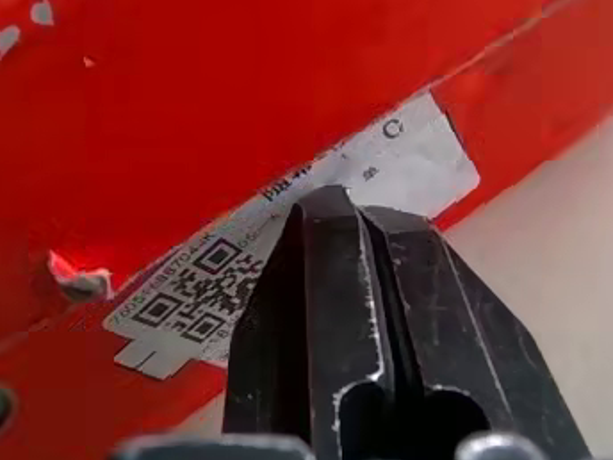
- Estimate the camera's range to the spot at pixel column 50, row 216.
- That's 7.2 centimeters.
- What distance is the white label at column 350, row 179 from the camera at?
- Around 10.4 centimeters.
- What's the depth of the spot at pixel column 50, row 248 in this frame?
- Looks like 7.1 centimeters.
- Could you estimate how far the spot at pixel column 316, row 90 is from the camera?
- Somewhere near 7.4 centimeters.
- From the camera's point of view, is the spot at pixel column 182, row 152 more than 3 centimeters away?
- Yes.
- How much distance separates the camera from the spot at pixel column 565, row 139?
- 13.2 centimeters from the camera.
